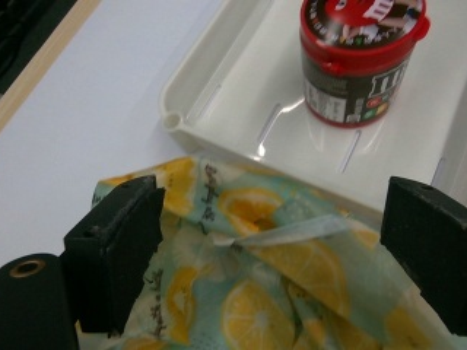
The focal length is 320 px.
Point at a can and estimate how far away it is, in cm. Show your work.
Pixel: (361, 34)
Opposite edges: (302, 64), (406, 64)
Size in the image = 406 - 302 = 104 px
Physical size ≈ 5.7 cm
Depth = focal length * physical size / size in the image = 320 * 5.7 / 104 = 17.5 cm
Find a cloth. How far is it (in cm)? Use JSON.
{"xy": [240, 234], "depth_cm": 14.4}
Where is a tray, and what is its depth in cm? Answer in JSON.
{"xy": [235, 113], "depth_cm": 25.9}
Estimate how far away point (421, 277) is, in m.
0.080
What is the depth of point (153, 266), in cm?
16.8
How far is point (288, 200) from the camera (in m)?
0.138
